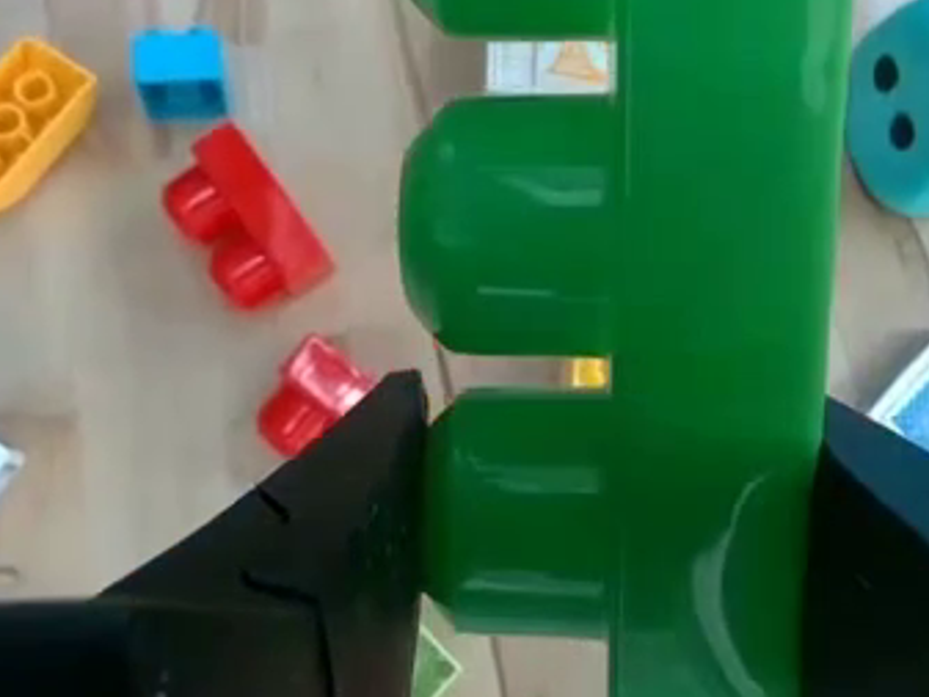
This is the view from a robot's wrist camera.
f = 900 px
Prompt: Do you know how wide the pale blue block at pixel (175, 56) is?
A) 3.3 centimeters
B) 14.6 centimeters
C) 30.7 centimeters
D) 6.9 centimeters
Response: A

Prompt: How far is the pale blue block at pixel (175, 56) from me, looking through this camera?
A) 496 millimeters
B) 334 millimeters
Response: B

